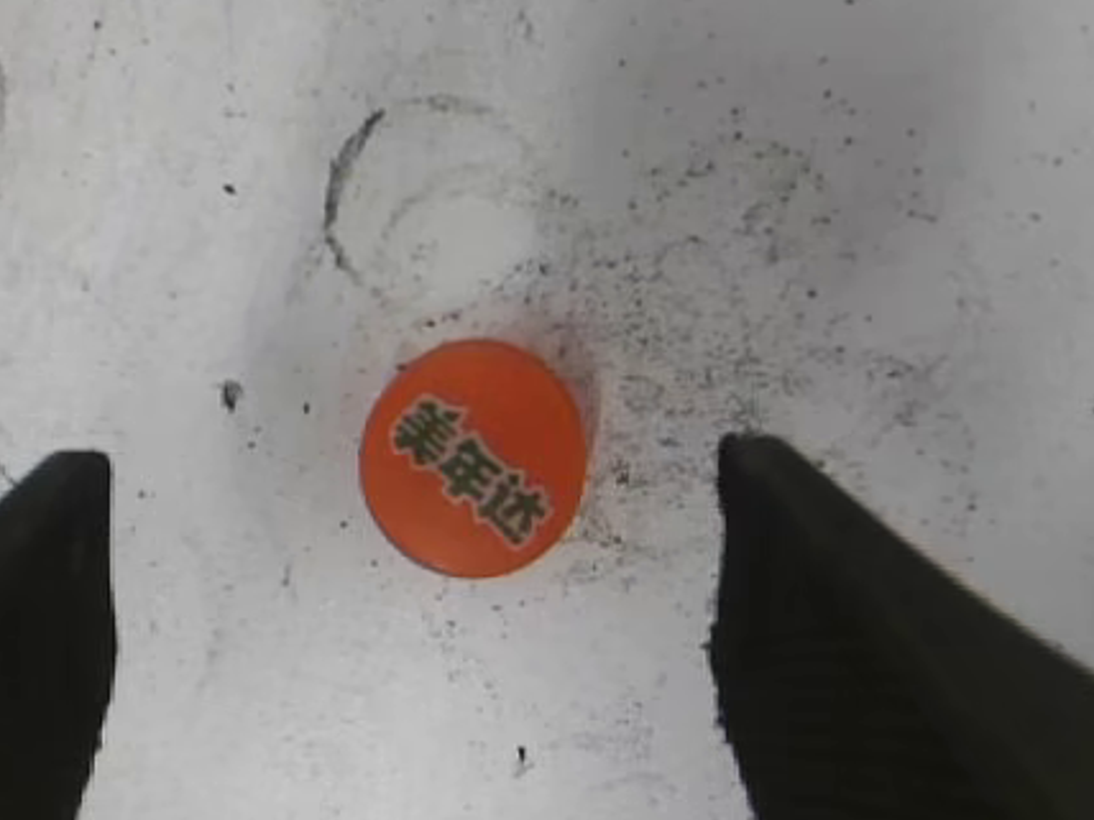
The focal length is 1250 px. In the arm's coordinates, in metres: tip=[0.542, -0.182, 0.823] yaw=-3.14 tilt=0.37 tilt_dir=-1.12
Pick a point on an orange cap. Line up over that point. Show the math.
Orange cap: at (476, 440)
Where the gripper would land: (458, 460)
Gap right in the picture ≈ 0.003 m
Gap up in the picture ≈ 0.002 m
Picture right, in the arm's axes = (cos(yaw), sin(yaw)) = (cos(-3.14), sin(-3.14)) = (-1.000, -0.002)
Picture up, in the arm's axes = (-sin(yaw), cos(yaw)) = (0.002, -1.000)
Move = gap right * picture right + gap up * picture up = 0.003 * (-1.000, -0.002) + 0.002 * (0.002, -1.000) = (-0.003, -0.002) m
Goal = tip + move = (0.542, -0.182) + (-0.003, -0.002) = (0.539, -0.184) m
Length of the move = sqrt((-0.003)^2 + (-0.002)^2) = 0.004 m
Lined up to begin with (within 0.02 m)? 0.004 < 0.02, so yes
